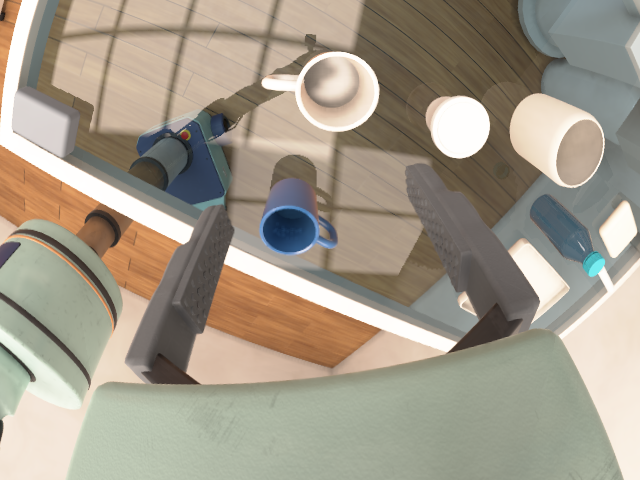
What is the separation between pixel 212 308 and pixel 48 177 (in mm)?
1492

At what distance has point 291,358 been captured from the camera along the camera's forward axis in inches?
97.32

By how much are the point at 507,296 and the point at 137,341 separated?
0.317 feet

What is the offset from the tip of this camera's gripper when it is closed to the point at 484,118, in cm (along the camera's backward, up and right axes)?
(-16.7, 12.1, 19.1)

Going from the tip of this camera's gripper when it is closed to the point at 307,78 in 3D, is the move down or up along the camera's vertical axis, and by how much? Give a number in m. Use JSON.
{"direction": "up", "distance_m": 0.167}

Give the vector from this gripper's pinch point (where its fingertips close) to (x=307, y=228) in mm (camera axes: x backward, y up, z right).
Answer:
(-267, -3, -14)

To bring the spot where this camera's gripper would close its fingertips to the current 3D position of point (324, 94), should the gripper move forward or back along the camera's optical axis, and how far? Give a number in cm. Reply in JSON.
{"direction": "forward", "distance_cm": 19.9}

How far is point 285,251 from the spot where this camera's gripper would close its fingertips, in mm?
247

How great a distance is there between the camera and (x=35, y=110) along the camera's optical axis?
0.896ft

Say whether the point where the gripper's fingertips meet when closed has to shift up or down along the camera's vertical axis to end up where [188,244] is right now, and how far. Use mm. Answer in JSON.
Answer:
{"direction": "down", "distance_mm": 20}

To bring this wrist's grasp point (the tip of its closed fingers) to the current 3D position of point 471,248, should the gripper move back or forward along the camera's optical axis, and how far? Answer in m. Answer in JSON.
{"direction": "back", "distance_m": 0.057}

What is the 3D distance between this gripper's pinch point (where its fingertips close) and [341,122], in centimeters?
18.5

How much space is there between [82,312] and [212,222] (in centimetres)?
53.0

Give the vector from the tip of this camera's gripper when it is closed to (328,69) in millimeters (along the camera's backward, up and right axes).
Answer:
(-181, 176, 12)

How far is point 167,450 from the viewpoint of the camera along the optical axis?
0.112 feet

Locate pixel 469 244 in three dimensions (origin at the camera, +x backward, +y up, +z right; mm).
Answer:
(-78, -1, 41)

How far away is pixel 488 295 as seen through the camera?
0.068 metres

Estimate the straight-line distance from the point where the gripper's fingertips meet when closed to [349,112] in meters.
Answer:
0.213

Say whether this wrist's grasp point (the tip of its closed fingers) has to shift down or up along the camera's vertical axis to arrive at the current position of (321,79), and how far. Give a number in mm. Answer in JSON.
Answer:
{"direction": "up", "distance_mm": 166}

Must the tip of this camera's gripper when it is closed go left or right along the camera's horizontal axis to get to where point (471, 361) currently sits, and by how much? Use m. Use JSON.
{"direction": "right", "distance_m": 0.023}
